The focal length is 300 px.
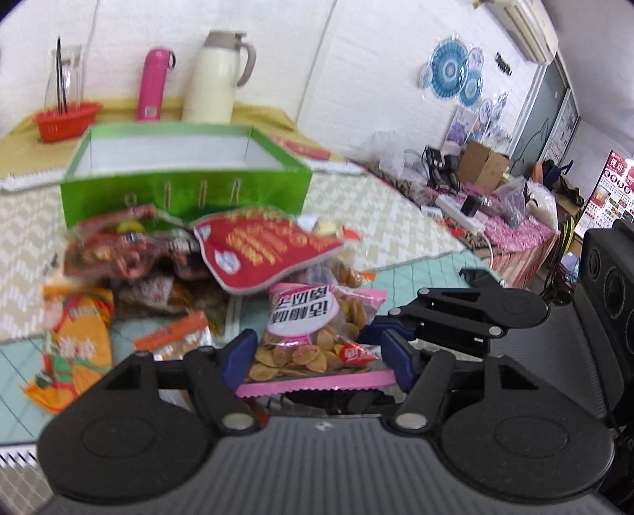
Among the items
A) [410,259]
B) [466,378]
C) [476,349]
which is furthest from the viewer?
[410,259]

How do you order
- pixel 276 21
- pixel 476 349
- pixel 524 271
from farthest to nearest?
pixel 524 271, pixel 276 21, pixel 476 349

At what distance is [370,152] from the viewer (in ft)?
3.768

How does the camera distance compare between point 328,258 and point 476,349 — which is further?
point 328,258

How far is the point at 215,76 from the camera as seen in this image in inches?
22.15

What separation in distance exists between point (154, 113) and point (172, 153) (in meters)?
0.300

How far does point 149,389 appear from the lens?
68mm

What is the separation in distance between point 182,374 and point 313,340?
6.7 centimetres

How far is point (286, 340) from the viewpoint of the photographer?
13.9cm

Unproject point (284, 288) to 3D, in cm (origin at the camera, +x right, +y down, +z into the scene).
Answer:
(-2.4, 1.5, 17.0)

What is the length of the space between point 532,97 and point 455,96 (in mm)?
1091

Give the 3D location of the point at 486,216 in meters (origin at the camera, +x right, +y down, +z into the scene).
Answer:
(0.643, -0.191, 1.061)

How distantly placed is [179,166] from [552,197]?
213.2cm

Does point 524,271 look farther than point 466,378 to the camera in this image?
Yes

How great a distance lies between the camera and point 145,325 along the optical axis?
18.6cm

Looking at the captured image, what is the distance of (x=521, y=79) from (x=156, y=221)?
224.6cm

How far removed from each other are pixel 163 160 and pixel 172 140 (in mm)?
36

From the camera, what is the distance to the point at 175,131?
1.264 feet

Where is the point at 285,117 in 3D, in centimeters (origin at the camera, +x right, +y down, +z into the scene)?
(-12.9, -46.0, 84.3)

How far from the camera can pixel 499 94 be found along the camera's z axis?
1375mm

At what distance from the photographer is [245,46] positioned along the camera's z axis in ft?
1.755

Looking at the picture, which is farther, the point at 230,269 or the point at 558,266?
the point at 558,266

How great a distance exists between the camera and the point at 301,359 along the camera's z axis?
0.430 feet
